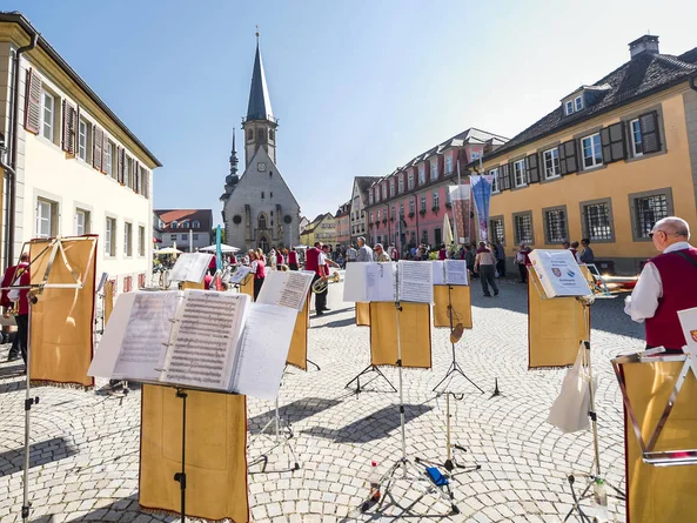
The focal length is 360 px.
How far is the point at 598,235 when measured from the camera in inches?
686

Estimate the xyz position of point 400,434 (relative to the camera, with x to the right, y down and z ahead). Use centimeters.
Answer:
(54, 181, 382)

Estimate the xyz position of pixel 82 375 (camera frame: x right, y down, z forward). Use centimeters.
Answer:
(-256, 110, 353)

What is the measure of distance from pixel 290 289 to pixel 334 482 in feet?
6.22

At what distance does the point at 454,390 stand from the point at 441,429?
3.89ft

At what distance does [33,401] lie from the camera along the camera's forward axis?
9.11 ft

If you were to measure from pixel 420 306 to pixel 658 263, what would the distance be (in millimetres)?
2781

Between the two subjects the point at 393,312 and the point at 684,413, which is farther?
the point at 393,312

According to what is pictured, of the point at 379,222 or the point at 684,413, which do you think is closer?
the point at 684,413

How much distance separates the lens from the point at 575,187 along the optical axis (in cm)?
1834

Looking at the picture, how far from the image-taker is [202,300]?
2.18 meters

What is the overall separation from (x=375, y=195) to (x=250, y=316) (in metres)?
49.9

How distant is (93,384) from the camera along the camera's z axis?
3.51 m

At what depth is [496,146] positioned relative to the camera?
104ft

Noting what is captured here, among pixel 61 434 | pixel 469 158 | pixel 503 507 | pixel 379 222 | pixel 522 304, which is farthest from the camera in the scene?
pixel 379 222

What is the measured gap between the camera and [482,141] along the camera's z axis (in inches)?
1264

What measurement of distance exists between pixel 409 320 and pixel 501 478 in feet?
7.54

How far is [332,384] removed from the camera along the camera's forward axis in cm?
537

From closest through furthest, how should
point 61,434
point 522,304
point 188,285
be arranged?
1. point 61,434
2. point 188,285
3. point 522,304

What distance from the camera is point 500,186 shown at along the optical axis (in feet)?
78.4

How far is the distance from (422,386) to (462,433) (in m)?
1.42

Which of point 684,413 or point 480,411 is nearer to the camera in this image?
point 684,413

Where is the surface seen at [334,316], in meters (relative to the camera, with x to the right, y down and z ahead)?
(-0.43, 1.67, 11.06)
